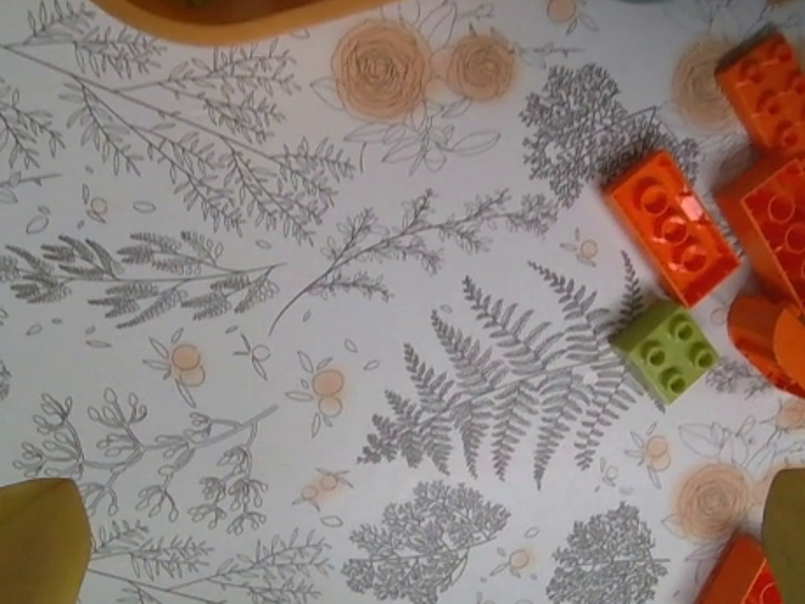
Centring the orange brick located at (657, 202) horizontally in the photo means moving it to the left.
Seen from the camera, the offset of the orange brick located at (657, 202) from the lime green studded plastic brick located at (669, 351) is 0.2 in to the left, 2.5 in up and 0.1 in forward.
